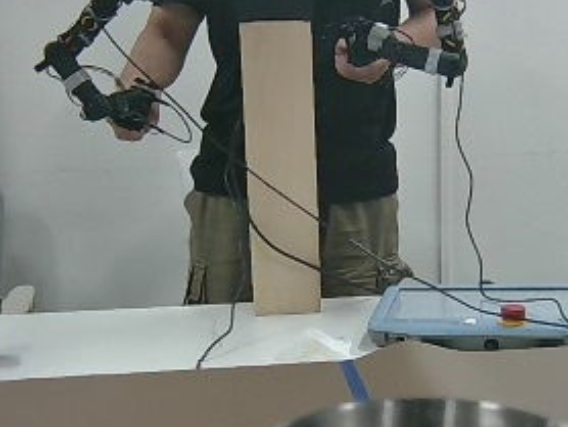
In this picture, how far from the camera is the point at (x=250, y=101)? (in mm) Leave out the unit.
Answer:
1288
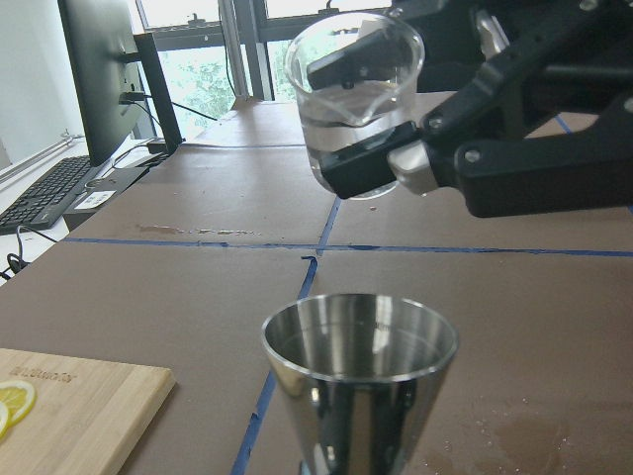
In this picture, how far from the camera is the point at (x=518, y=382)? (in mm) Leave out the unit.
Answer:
381
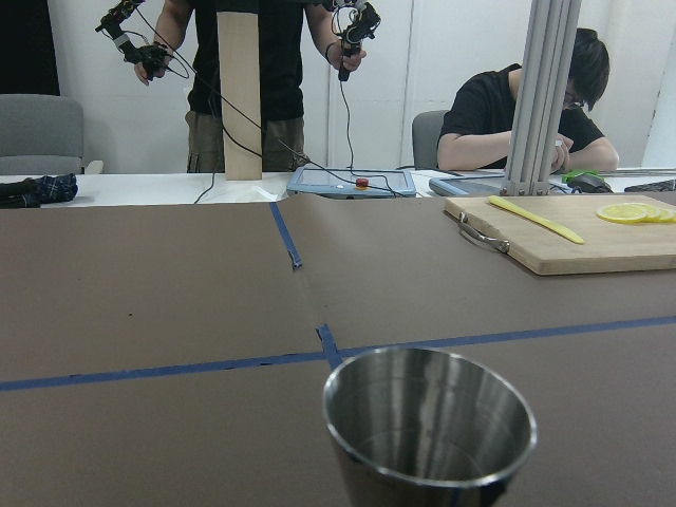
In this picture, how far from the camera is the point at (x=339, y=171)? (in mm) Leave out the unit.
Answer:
1271
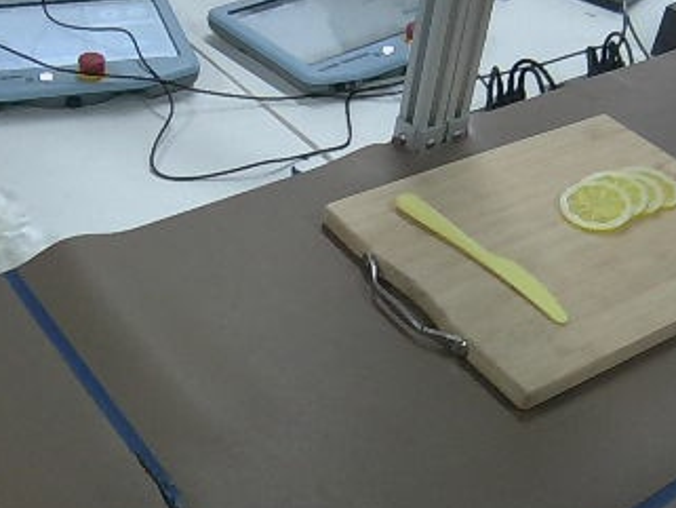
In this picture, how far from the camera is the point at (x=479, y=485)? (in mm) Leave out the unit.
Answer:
597
